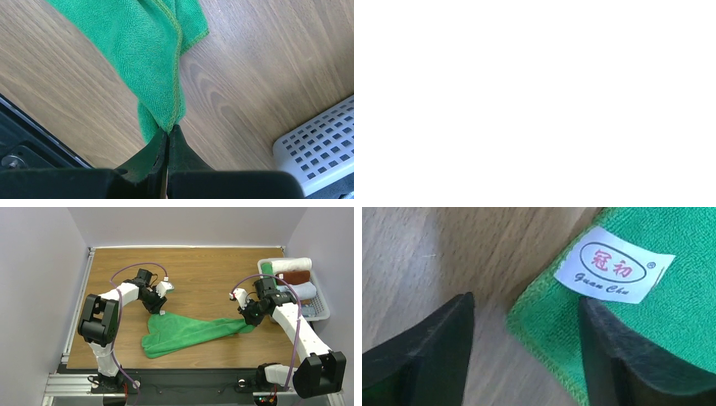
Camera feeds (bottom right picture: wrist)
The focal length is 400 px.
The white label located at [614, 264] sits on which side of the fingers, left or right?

right

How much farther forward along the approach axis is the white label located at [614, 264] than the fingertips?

10 millimeters

